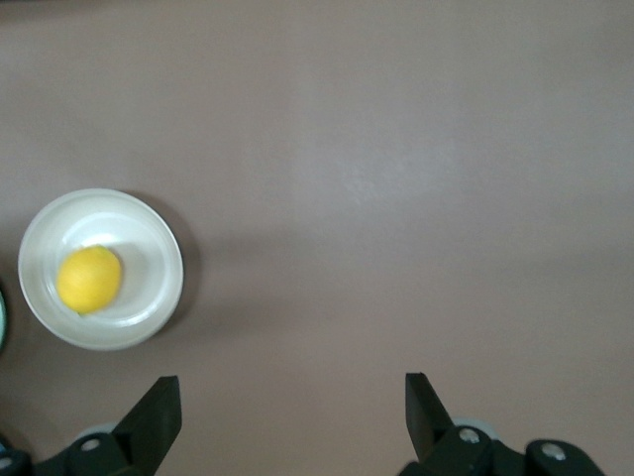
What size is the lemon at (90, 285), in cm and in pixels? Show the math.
Real size: about 7.5 cm
Edges: (80, 249), (98, 310)
Size in pixels = sqrt((98 - 80)^2 + (310 - 249)^2) = 64 px
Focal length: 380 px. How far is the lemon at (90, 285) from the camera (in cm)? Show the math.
Distance from the camera = focal length * real size / size in pixels = 380 * 7.5 / 64 = 44.5 cm
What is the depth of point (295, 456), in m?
0.52
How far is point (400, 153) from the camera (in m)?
0.50
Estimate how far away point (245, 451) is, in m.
0.51
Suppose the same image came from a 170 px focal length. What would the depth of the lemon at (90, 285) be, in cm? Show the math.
Distance from the camera = focal length * real size / size in pixels = 170 * 7.5 / 64 = 19.9 cm
